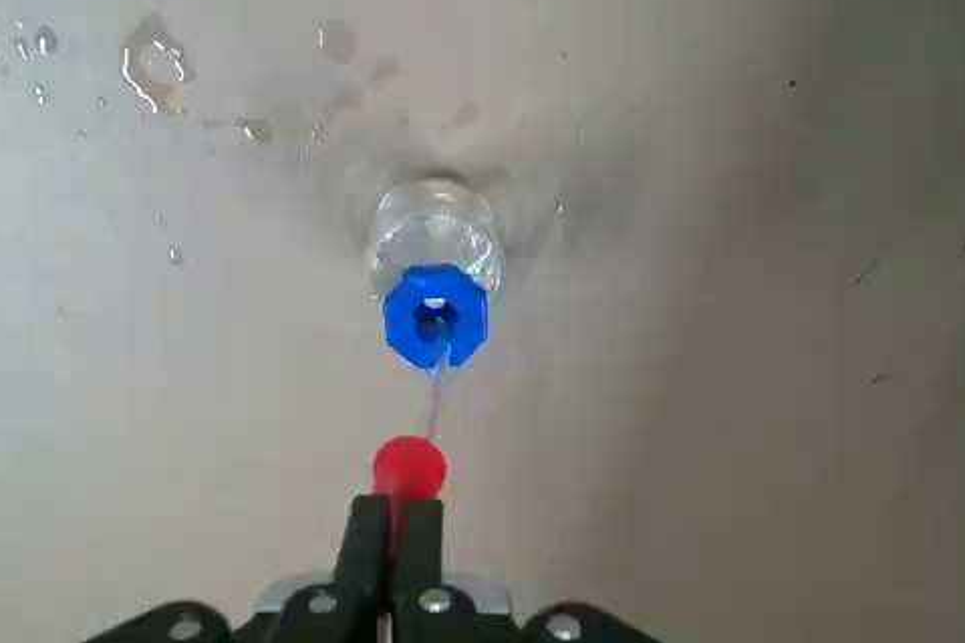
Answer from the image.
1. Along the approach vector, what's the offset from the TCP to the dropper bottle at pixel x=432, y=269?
11.2 centimetres along the approach axis.
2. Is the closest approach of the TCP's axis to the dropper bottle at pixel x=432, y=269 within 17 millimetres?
no
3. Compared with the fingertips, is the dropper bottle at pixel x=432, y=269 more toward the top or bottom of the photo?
The dropper bottle at pixel x=432, y=269 is nearer the top of the photo than the fingertips.
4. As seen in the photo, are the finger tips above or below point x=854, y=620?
In the photo, the finger tips are above point x=854, y=620.
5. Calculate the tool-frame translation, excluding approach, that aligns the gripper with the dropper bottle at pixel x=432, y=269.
Move the gripper 0.4 centimetres to the right and 3.9 centimetres up.
